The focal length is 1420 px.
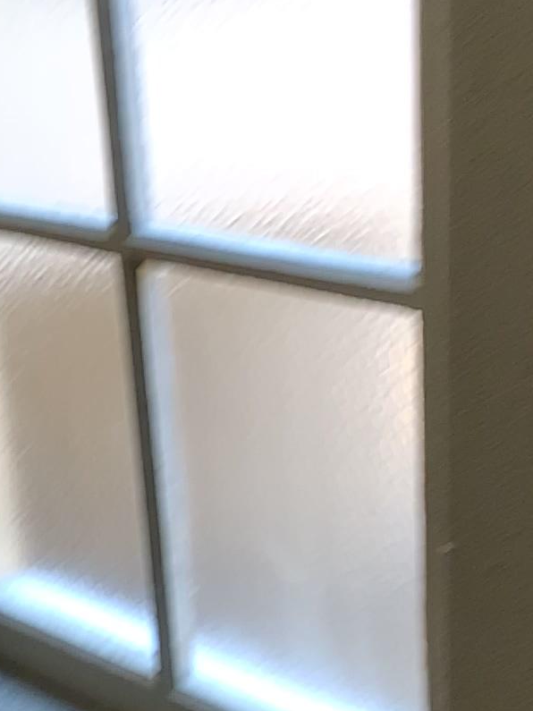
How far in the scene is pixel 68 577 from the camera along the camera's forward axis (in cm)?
314

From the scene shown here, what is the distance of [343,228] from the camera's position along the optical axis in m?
2.08

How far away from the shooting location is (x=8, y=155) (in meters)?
2.73

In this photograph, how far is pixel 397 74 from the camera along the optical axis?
5.95 ft

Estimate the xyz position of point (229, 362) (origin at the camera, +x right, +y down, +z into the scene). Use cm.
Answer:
(-6, 1, 237)

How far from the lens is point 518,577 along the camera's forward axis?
5.66 ft

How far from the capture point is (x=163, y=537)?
102 inches

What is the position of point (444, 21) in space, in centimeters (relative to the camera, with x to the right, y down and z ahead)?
(20, -38, 165)

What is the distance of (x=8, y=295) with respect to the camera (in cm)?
285

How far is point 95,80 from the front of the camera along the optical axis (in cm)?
242

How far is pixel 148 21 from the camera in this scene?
2336mm

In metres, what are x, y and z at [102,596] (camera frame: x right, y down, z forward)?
(-0.35, 0.52, 3.03)
